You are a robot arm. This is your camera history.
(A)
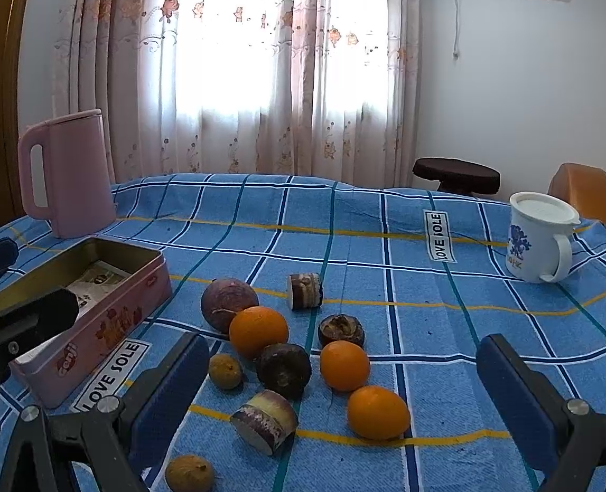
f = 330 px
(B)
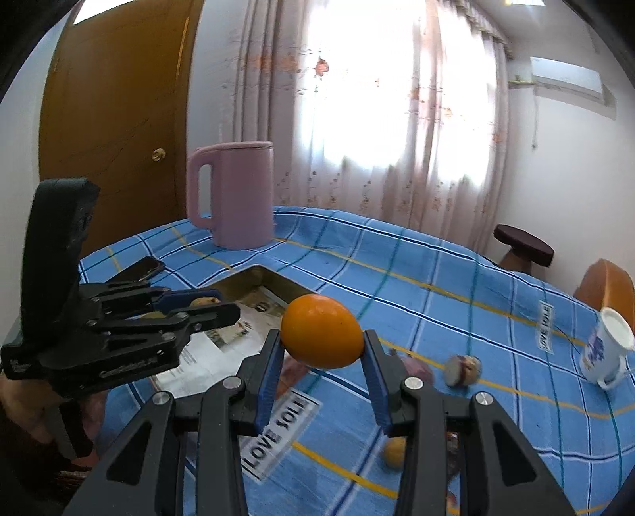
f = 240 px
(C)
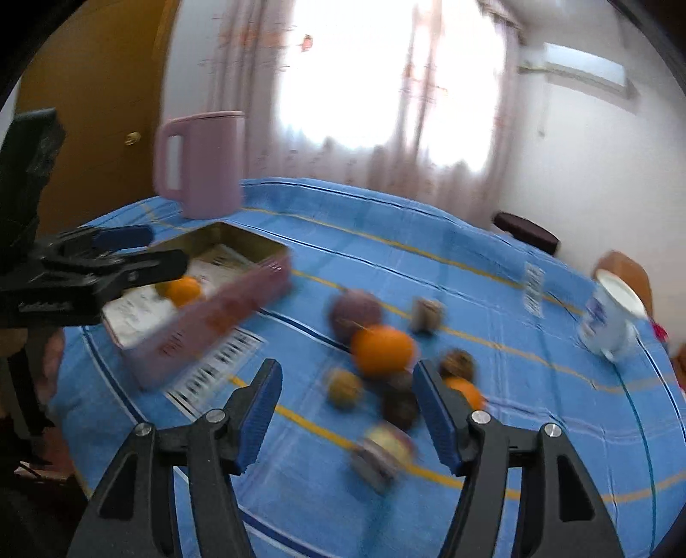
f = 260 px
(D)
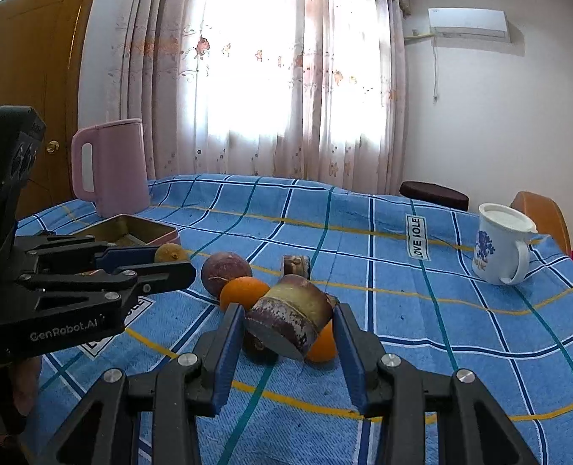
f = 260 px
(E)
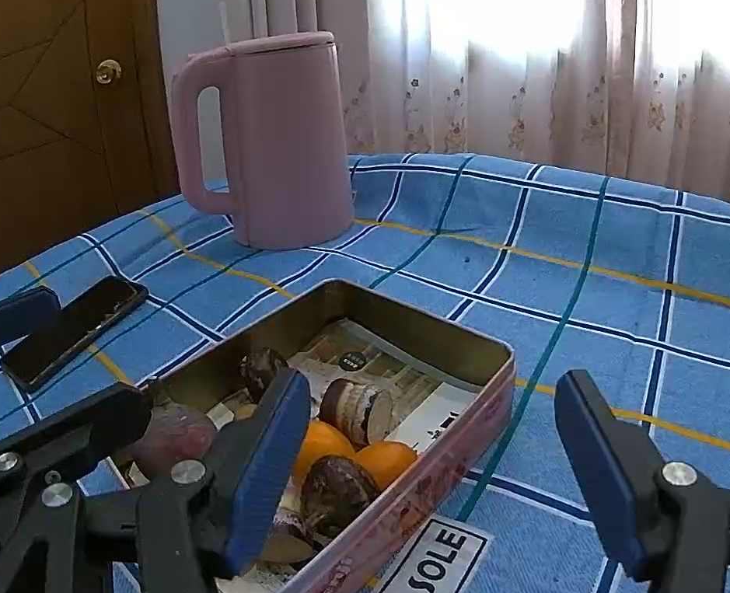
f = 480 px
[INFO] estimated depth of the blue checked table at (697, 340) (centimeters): 29
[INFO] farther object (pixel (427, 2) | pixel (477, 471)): pixel (427, 2)
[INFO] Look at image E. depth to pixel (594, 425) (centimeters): 9
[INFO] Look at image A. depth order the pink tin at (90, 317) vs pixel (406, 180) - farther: pixel (406, 180)
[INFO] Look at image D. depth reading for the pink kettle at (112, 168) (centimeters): 46
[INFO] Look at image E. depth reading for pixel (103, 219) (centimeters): 104
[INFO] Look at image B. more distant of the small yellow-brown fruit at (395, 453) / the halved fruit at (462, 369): halved fruit
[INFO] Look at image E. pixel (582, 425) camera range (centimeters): 9
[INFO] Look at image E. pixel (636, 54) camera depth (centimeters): 123
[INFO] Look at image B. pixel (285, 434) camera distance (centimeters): 17
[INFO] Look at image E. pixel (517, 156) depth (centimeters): 128
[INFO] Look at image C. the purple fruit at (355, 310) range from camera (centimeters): 21
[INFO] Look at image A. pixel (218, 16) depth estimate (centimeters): 108
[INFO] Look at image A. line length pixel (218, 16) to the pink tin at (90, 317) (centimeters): 134
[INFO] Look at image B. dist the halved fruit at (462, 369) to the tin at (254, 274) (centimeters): 29
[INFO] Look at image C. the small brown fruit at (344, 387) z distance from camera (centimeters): 17
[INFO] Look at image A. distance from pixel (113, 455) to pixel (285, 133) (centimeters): 157
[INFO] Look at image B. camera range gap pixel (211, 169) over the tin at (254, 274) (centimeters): 8
